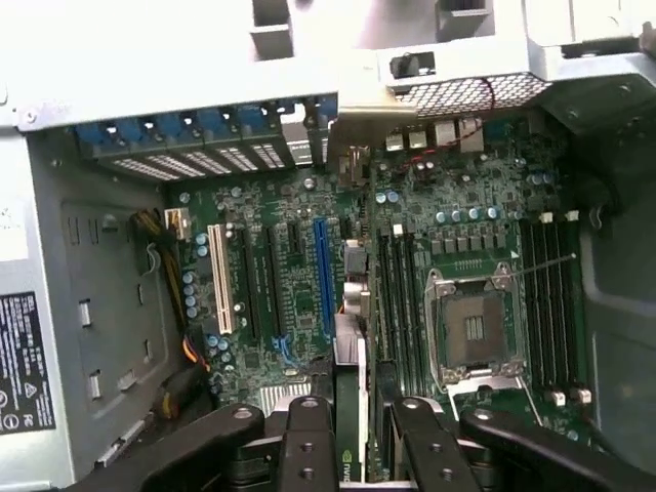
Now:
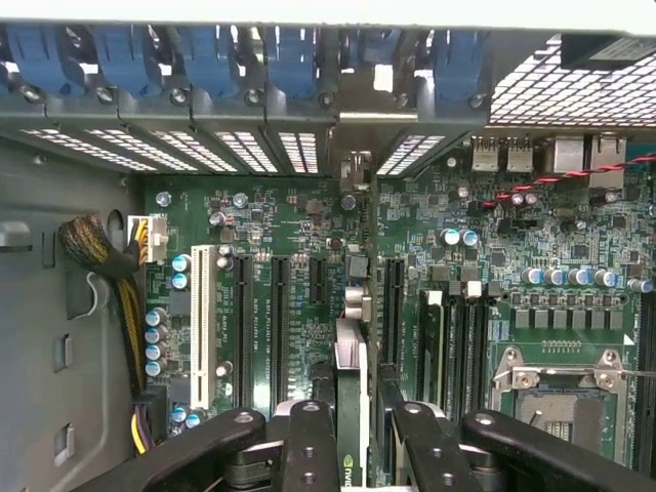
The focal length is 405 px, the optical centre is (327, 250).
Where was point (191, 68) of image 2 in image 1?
[200, 119]
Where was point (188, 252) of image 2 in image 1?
[205, 231]
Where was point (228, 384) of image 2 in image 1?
[243, 319]
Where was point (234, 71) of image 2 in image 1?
[222, 117]
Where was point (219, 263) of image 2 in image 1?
[227, 235]
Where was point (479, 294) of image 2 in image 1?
[401, 232]
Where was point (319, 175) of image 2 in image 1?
[286, 168]
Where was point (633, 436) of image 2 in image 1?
[527, 320]
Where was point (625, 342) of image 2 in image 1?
[512, 256]
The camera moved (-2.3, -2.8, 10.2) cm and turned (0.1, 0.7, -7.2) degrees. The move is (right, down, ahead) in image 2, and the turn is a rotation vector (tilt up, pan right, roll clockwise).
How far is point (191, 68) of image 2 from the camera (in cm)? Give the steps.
Match in image 1: (200, 119)
Lens distortion: small
Without the rotation = (200, 119) rotated by (-0.1, -0.7, 7.2) degrees = (212, 104)
Disparity in y = 104 − 68 = 36 px
Pixels from centre = 104 − 250 = -146 px
Depth = (focal length × move down − pixels from centre × move ahead) ÷ disparity = (405 × (-2.8) − (-146) × 10.2) ÷ 36 = (-1134 − (-1489.2)) ÷ 36 = 355.2 ÷ 36 = 9.9 cm
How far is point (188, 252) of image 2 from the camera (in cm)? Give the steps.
Match in image 1: (205, 231)
Lens distortion: small
Without the rotation = (205, 231) rotated by (-0.1, -0.7, 7.2) degrees = (203, 216)
Disparity in y = 216 − 252 = -36 px
Pixels from centre = 216 − 250 = -34 px
Depth = (focal length × move down − pixels from centre × move ahead) ÷ disparity = (405 × (-2.8) − (-34) × 10.2) ÷ (-36) = (-1134 − (-346.8)) ÷ (-36) = -787.2 ÷ (-36) = 21.9 cm
